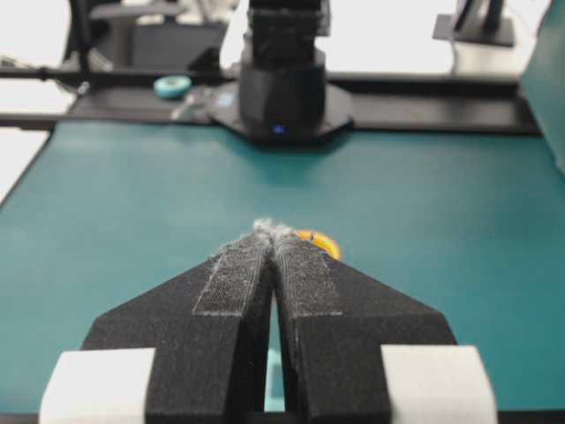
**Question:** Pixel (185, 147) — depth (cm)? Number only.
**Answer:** 57.9

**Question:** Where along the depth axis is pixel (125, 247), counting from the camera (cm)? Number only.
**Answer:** 44.3

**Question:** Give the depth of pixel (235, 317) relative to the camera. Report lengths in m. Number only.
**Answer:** 0.087

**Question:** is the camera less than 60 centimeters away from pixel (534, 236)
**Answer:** Yes

